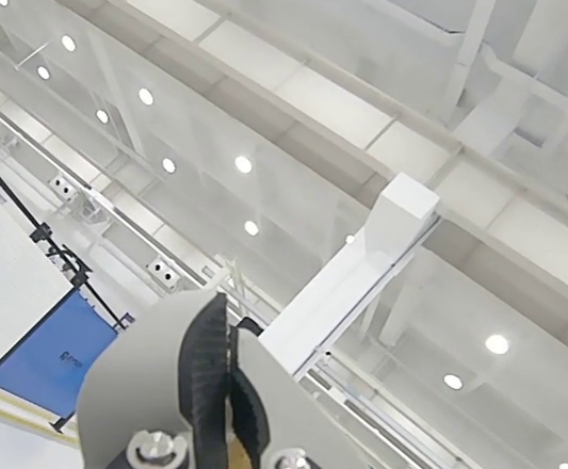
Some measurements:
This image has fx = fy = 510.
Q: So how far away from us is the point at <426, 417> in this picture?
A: Approximately 23 feet.
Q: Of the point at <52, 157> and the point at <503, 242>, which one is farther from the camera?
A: The point at <52, 157>.
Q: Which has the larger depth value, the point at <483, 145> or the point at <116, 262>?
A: The point at <116, 262>.
